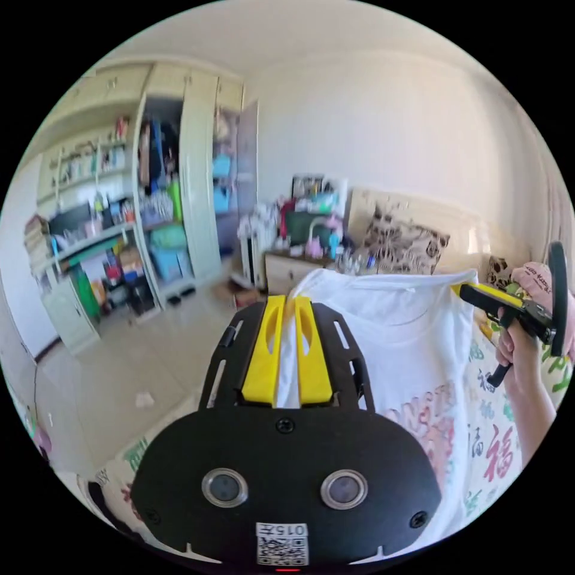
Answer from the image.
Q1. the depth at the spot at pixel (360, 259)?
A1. Around 103.5 centimeters.

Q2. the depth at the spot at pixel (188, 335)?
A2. Around 109.0 centimeters.

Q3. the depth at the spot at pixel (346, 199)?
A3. Around 129.1 centimeters.

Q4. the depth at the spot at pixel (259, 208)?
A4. Around 128.8 centimeters.

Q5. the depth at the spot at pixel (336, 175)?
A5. Around 126.0 centimeters.

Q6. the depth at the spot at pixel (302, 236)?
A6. Around 132.8 centimeters.

